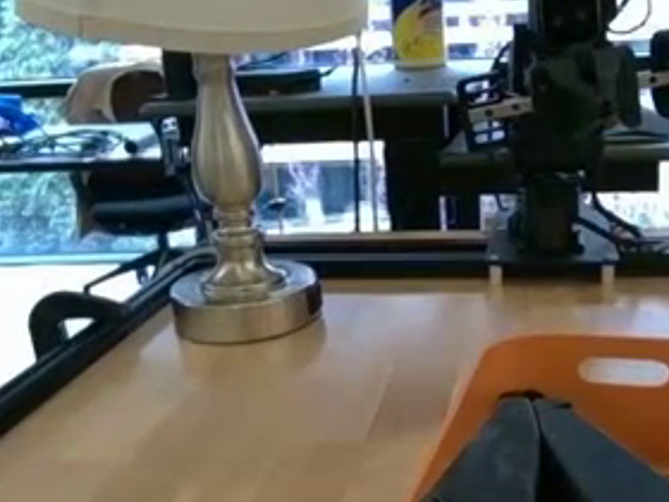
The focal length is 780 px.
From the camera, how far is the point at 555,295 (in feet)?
2.238

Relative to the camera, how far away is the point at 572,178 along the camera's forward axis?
0.710 m

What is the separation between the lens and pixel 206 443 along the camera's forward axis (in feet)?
1.609

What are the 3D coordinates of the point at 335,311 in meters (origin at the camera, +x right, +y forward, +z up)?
(0.003, 0.693, -0.055)

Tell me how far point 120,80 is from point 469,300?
1204 mm

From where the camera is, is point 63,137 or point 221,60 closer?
point 221,60

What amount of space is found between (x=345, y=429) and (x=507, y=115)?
0.845 feet

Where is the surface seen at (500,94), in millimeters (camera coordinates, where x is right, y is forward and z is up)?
(127, 585, 118)

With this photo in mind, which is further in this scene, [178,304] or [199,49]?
[178,304]

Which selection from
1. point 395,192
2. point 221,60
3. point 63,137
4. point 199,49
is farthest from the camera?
point 63,137

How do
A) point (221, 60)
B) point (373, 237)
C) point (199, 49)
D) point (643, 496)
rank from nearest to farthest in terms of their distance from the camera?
point (643, 496), point (199, 49), point (221, 60), point (373, 237)

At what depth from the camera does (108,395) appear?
1.875ft

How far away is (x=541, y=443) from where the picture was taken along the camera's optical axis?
8.7 centimetres

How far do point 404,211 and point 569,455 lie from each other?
1.089 meters

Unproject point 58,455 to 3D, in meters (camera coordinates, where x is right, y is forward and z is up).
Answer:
(-0.167, 0.494, -0.126)

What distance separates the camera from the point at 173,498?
0.434 meters

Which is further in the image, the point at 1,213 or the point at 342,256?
the point at 1,213

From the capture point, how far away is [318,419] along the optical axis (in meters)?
0.506

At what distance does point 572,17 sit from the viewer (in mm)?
552

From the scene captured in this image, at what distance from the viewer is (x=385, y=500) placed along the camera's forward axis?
40.7 centimetres

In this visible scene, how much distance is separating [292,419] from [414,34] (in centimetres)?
91.5

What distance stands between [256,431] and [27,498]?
0.133 metres

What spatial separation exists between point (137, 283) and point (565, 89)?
1.506ft
